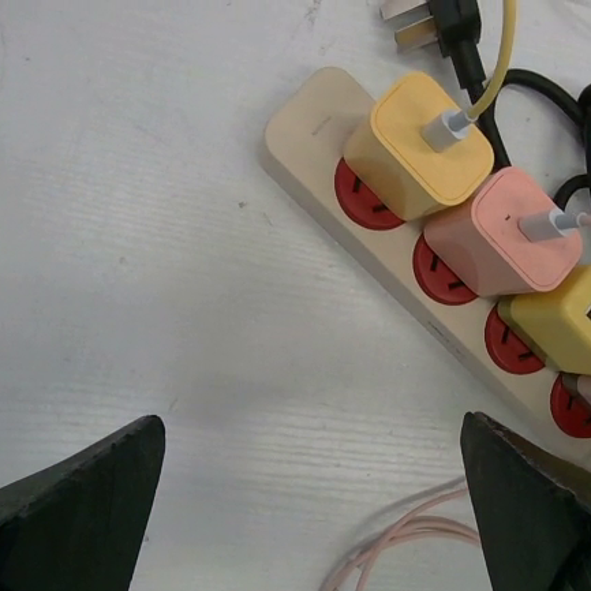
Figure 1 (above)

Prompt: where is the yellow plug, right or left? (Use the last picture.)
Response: right

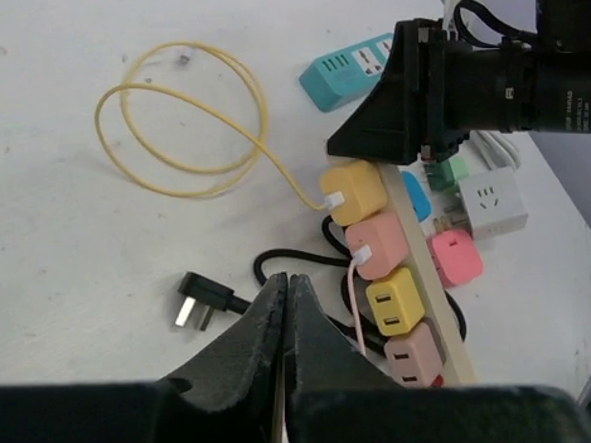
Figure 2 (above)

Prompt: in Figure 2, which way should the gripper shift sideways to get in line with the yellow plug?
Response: right

